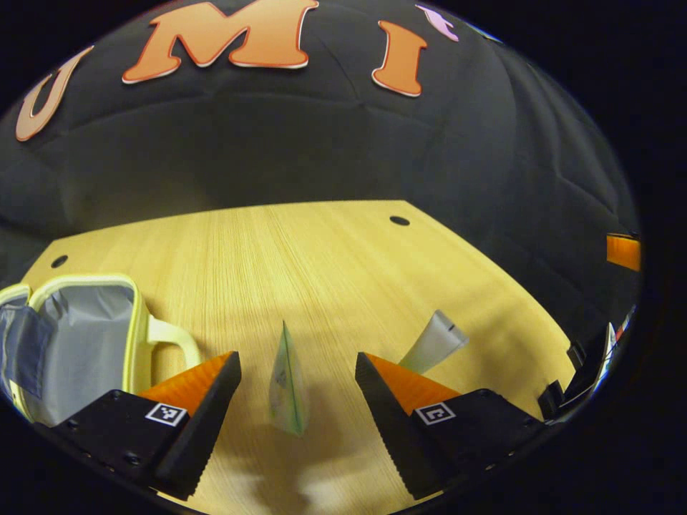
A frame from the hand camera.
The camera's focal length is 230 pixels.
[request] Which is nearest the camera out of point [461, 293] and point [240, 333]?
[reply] point [240, 333]
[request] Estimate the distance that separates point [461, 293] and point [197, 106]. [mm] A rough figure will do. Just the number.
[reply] 649
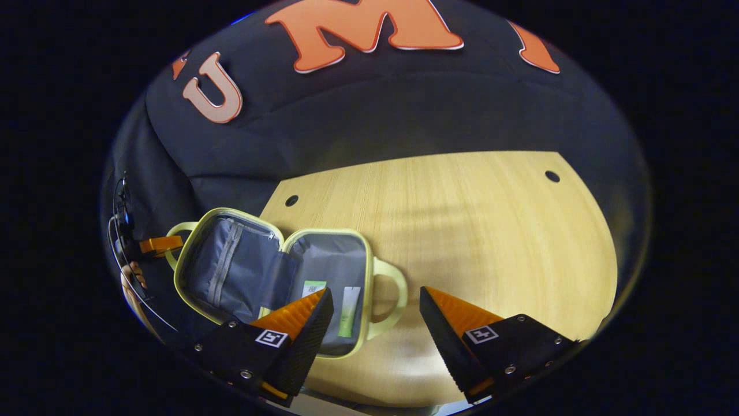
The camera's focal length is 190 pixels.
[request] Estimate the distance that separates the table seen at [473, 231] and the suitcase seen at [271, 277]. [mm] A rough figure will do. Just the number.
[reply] 463
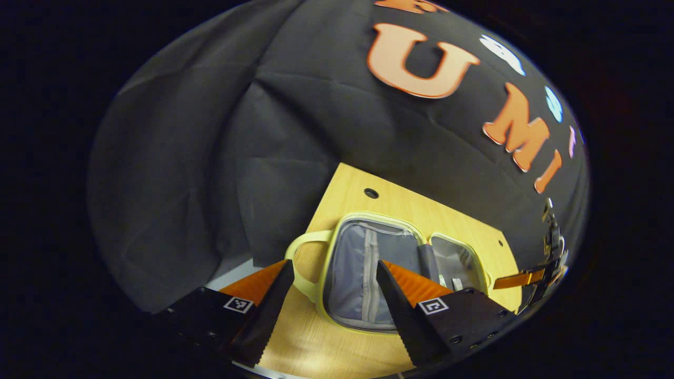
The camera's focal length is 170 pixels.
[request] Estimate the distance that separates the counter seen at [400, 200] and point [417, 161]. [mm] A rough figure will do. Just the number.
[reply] 187
